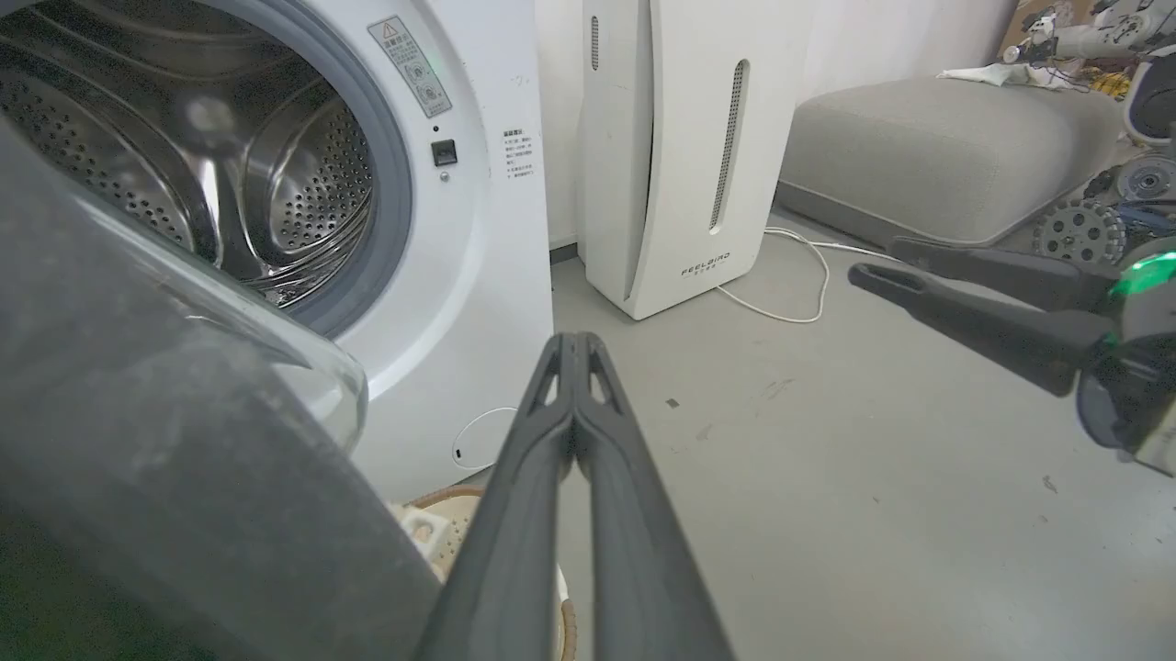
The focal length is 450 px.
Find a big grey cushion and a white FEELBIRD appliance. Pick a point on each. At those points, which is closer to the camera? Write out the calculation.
Big grey cushion: at (932, 157), depth ≈ 94.9 cm
White FEELBIRD appliance: at (695, 61), depth ≈ 67.8 cm
Comparison: 67.8 < 94.9
Closer to the camera: white FEELBIRD appliance
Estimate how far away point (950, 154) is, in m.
0.922
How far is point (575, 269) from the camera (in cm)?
118.0
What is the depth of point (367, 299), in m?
0.458
